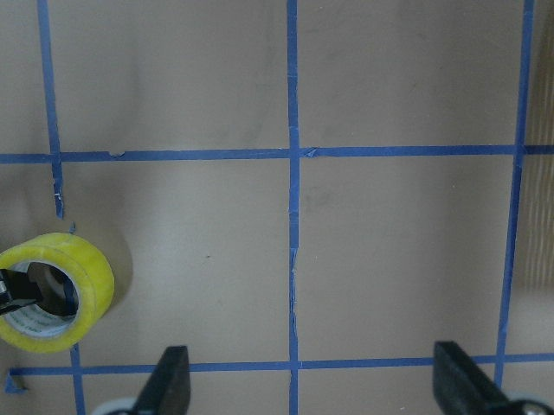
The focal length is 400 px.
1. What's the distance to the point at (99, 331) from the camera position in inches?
approx. 17.4 inches
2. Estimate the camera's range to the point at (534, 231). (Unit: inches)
approx. 17.1 inches
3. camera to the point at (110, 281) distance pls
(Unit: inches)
approx. 16.6 inches
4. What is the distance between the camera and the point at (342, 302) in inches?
approx. 17.4 inches
